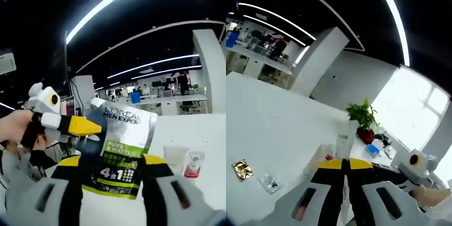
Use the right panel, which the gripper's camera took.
- distance from camera to pixel (341, 128)? Reply in plain English.
- Somewhere near 1.01m.
- distance from camera to pixel (268, 70)? Reply in plain English.
- Somewhere near 2.35m.
- distance from camera to pixel (343, 75)? Reply in plain English.
- Somewhere near 3.02m.
- distance from camera to pixel (305, 175)? Reply in plain English.
- Somewhere near 0.28m.
- distance from camera to pixel (318, 89)? Reply in plain English.
- Somewhere near 3.46m.
- distance from camera to pixel (389, 66)? Reply in plain English.
- Somewhere near 2.28m.
